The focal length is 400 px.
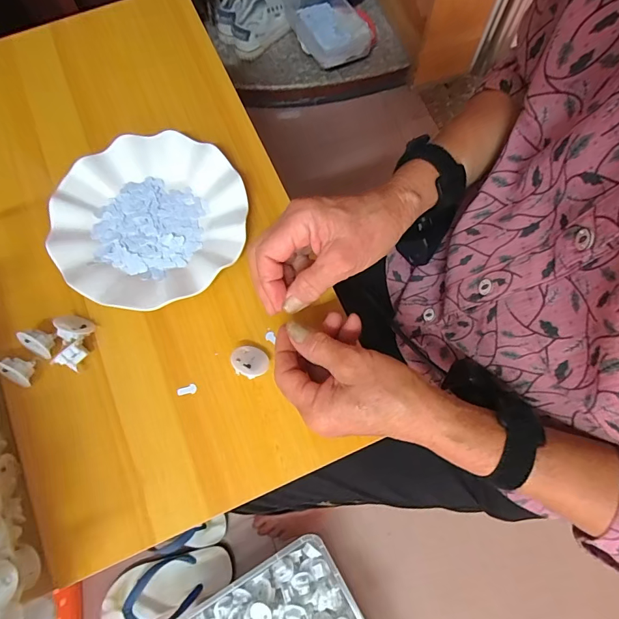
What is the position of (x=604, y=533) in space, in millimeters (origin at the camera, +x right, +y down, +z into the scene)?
(195, 148, 264)

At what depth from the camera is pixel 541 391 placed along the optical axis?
305mm

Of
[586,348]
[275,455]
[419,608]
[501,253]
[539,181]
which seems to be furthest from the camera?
[419,608]

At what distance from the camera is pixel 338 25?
1.049 metres

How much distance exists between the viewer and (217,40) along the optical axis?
108.3 cm

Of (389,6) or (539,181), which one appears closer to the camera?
(539,181)

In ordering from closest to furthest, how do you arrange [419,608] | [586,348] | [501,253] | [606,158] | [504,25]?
1. [606,158]
2. [586,348]
3. [501,253]
4. [419,608]
5. [504,25]

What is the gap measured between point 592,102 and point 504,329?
0.501ft

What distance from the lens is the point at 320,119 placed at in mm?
1083

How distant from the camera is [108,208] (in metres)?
0.404

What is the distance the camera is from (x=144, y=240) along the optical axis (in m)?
0.392

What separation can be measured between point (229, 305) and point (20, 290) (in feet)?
0.694

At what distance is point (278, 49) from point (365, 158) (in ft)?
1.230

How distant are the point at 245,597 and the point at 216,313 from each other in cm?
50.4

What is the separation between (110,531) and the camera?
0.321 m

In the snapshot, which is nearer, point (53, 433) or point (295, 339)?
point (295, 339)

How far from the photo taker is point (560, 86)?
25.8 cm

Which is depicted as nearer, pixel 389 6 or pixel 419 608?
pixel 419 608

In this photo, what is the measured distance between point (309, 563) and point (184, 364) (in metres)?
0.469

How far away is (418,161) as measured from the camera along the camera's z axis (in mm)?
322

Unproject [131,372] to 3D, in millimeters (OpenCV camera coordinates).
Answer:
(-158, 56, 356)

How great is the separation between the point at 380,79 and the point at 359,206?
0.944 metres

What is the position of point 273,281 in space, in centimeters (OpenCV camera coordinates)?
(-2.7, -2.1, 30.4)
